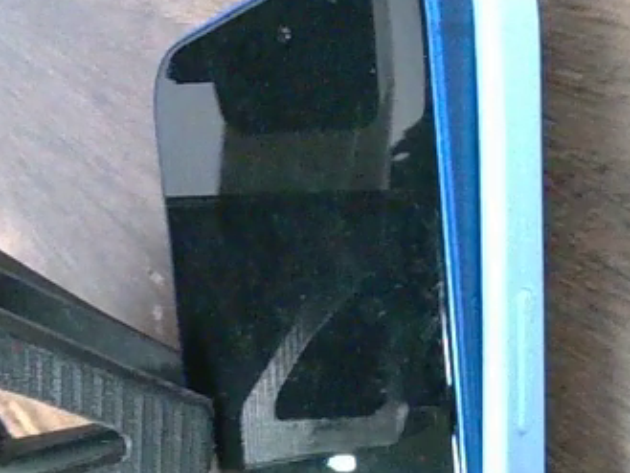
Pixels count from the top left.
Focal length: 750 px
**Question:** Is it the point at (211, 98) or the point at (445, 307) that's farther from the camera?
**Answer:** The point at (211, 98) sits farther back.

**Question:** Tell me the distance from the camera to the point at (401, 280).
**Answer:** The point at (401, 280) sits about 9.7 cm away.

**Question:** Which is the far one, the point at (495, 81) or the point at (225, 71)?
**Answer:** The point at (225, 71) lies farther out.

**Question:** What is the direct line distance between the point at (211, 98) and the point at (495, 81)?
**Answer:** Somewhere around 5.3 cm.

**Question:** Report the depth value at the point at (562, 121).
**Answer:** Depth: 10.5 cm.

